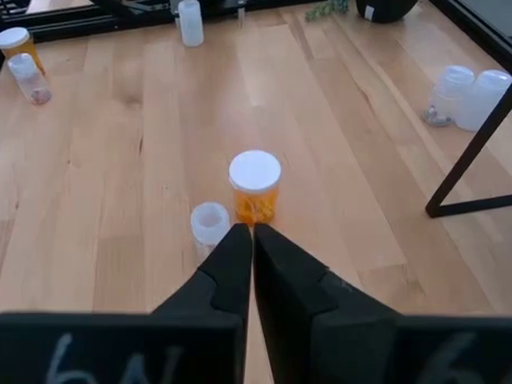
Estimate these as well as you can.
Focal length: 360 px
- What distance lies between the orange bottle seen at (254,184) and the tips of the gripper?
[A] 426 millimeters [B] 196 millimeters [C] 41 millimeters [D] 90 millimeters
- B
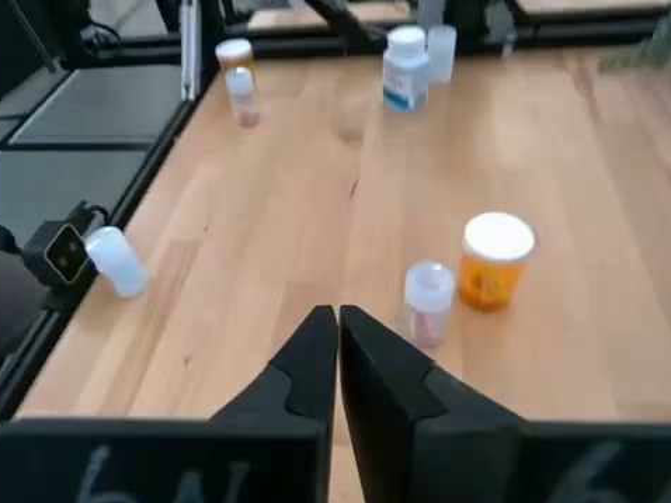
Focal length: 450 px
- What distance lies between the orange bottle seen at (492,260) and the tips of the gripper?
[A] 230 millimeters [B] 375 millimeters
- A
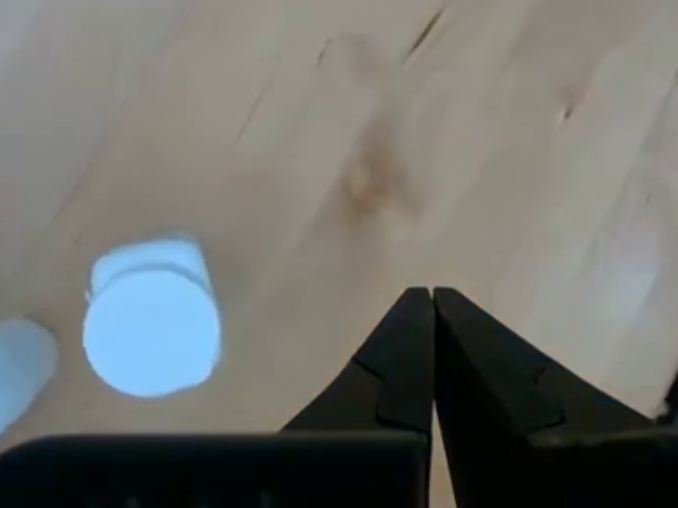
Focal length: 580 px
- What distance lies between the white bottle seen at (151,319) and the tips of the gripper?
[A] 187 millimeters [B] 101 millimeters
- B
